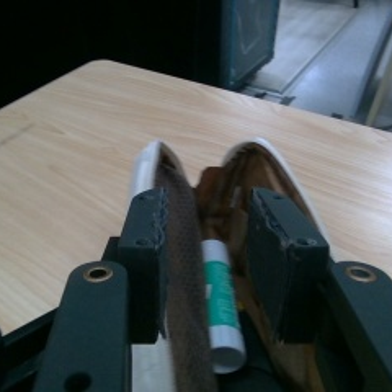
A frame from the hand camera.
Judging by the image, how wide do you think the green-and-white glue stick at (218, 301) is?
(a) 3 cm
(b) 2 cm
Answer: (b)
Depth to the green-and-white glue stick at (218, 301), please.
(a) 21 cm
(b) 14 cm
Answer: (a)
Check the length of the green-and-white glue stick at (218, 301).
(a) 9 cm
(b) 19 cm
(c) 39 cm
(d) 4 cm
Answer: (a)
